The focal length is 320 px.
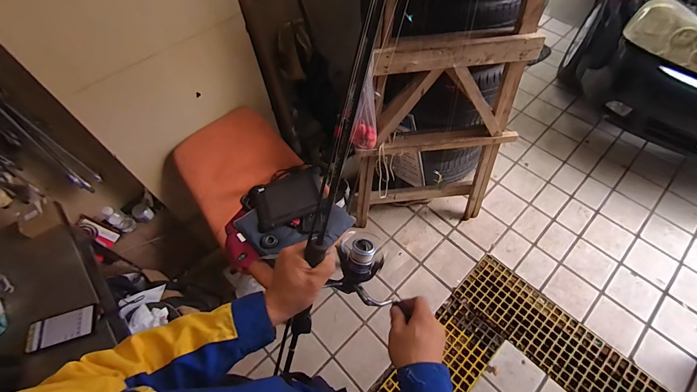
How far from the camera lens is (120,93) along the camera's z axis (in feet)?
3.308

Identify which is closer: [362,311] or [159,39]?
[159,39]

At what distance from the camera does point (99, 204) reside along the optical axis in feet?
4.406

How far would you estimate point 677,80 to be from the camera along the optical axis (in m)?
1.596

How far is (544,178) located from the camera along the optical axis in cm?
193.8

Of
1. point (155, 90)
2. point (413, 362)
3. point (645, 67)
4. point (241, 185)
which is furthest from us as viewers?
point (645, 67)

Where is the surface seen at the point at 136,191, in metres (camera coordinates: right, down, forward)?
(-0.901, -0.020, 1.365)

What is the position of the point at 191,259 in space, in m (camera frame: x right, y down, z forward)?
(-0.858, 0.348, 1.762)

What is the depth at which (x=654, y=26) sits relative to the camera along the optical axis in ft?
5.301

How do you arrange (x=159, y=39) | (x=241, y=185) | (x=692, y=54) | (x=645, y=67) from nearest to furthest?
1. (x=159, y=39)
2. (x=241, y=185)
3. (x=692, y=54)
4. (x=645, y=67)

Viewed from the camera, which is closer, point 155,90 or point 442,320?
point 155,90

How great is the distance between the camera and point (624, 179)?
1903 millimetres

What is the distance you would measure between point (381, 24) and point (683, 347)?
188.0 centimetres

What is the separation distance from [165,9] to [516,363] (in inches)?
73.60

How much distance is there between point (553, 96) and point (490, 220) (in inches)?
48.76

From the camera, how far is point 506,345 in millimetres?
1463

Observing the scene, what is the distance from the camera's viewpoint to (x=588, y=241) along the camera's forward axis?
1.698 m

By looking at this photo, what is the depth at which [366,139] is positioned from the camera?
124.5cm

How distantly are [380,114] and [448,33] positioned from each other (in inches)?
14.29

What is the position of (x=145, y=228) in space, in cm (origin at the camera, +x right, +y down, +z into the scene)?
(-88.9, 14.3, 140.9)

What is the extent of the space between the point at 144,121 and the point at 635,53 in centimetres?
235.4

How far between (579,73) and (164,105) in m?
2.370

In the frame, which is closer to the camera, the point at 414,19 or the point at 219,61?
the point at 414,19
